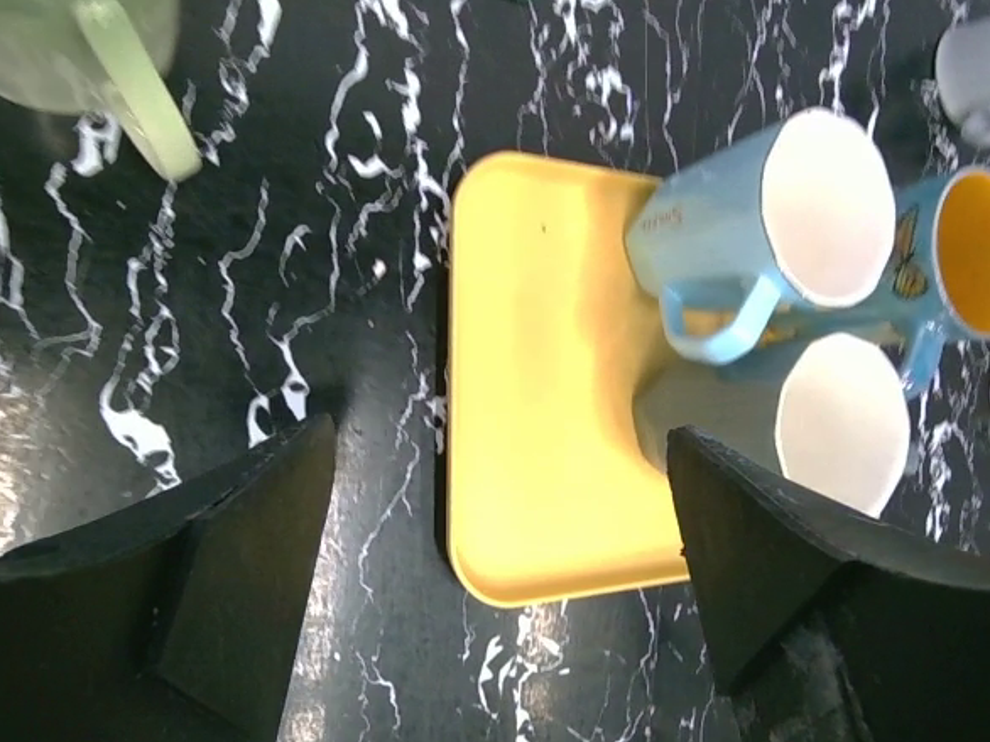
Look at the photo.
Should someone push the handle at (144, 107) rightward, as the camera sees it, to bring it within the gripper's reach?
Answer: yes
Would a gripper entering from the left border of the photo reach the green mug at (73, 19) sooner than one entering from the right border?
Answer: yes
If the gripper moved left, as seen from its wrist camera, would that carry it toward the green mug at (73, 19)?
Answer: yes
